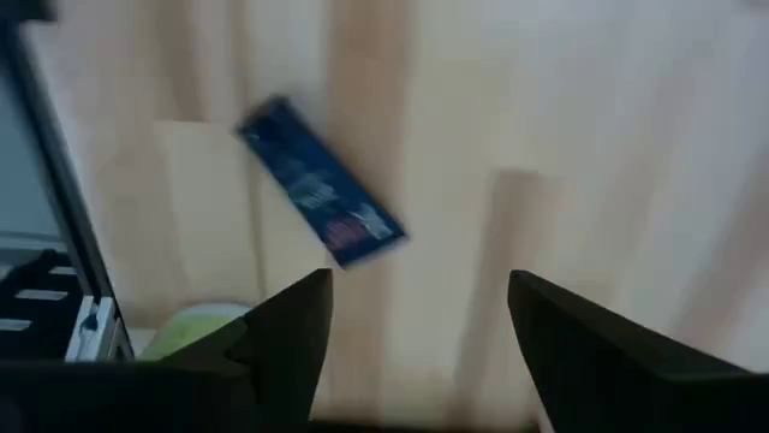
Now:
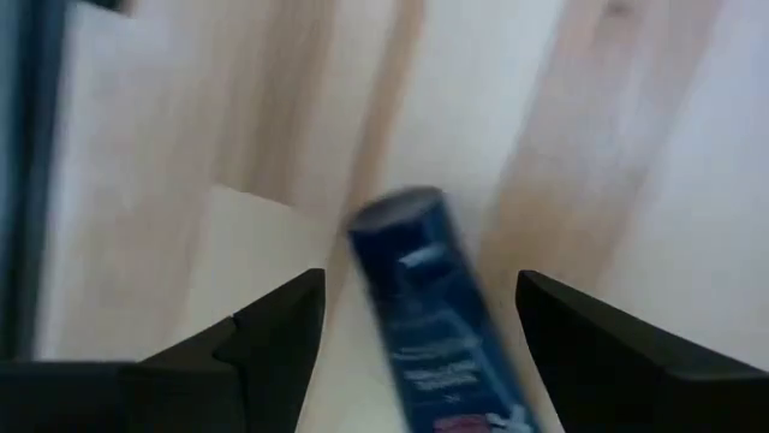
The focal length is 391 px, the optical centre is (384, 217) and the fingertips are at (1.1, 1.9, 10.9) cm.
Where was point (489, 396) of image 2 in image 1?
[348, 203]
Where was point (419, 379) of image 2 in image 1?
[308, 203]
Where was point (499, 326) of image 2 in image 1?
[340, 161]
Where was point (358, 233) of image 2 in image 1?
[246, 130]
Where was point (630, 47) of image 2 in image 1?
out of view
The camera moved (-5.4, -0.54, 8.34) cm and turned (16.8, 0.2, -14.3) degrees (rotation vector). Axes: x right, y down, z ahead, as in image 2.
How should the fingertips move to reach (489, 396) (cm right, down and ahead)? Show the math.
Same point in image 1: (348, 203)
Lens distortion: small
Corrected for the turn = (348, 203) rotated by (-16.8, -0.2, 14.3) degrees = (336, 310)
Disparity in x = 336 - 489 = -153 px
Pixels from centre = 336 - 384 = -48 px
Depth = (focal length * move right - pixels from centre * move ahead) / disparity = (391 * (-5.4) - (-48) * 8.34) / (-153) = (-2111.4 - (-400.32)) / (-153) = -1711.08 / (-153) = 11.2 cm
Right of the camera = (x - centre x) * depth / focal length = (489 - 384) * 11.2 / 391 = 3.0 cm
Down from the camera = (y - centre y) * depth / focal length = (396 - 217) * 11.2 / 391 = 5.1 cm
From the fingertips = (right, down, depth) - fingertips = (3.0, 5.1, 11.2) - (1.1, 1.9, 10.9) = (1.9, 3.2, 0.3) cm
Is that point where the fingertips would close? no
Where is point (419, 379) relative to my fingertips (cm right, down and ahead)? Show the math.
Same point in image 1: (308, 203)
Lens distortion: small
Corrected for the turn = (308, 203) rotated by (-16.8, -0.2, 14.3) degrees = (296, 299)
Disparity in x = 296 - 419 = -123 px
Pixels from centre = 296 - 384 = -88 px
Depth = (focal length * move right - pixels from centre * move ahead) / disparity = (391 * (-5.4) - (-88) * 8.34) / (-123) = (-2111.4 - (-733.92)) / (-123) = -1377.48 / (-123) = 11.2 cm
Right of the camera = (x - centre x) * depth / focal length = (419 - 384) * 11.2 / 391 = 1.0 cm
Down from the camera = (y - centre y) * depth / focal length = (379 - 217) * 11.2 / 391 = 4.6 cm
From the fingertips = (right, down, depth) - fingertips = (1.0, 4.6, 11.2) - (1.1, 1.9, 10.9) = (-0.1, 2.7, 0.3) cm
Is that point where the fingertips would close? no
